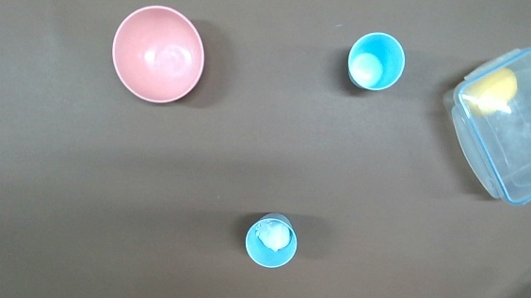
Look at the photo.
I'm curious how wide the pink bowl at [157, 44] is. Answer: 132mm
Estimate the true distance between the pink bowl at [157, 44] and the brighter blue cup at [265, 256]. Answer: 372mm
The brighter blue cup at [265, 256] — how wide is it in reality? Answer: 84mm
